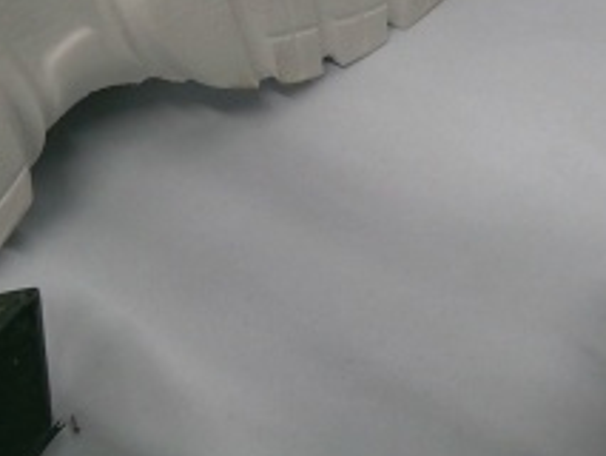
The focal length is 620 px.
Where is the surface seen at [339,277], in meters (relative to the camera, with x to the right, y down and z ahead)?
(0.008, 0.010, 0.129)

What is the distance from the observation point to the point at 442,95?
0.477 feet

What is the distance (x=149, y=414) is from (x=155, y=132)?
0.215ft

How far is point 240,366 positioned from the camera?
12.3 cm

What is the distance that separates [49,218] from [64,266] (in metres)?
0.013

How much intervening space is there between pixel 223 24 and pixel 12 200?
0.188 ft

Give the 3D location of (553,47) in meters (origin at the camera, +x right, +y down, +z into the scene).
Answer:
(0.058, -0.042, 0.147)

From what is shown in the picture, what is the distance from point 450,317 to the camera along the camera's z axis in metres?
0.124

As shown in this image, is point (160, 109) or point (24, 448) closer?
point (24, 448)

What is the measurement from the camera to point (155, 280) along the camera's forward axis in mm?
132

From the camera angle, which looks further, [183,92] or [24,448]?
[183,92]

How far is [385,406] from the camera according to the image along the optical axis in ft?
0.387

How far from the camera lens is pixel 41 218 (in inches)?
5.54

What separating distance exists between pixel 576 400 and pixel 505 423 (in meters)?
0.014

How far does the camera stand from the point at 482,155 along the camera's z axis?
5.46 inches

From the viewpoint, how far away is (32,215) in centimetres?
14.1

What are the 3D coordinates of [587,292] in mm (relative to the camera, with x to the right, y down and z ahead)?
(57, 13, 125)

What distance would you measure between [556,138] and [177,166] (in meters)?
0.085

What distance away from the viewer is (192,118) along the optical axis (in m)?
0.148

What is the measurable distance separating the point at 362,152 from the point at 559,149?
43 mm
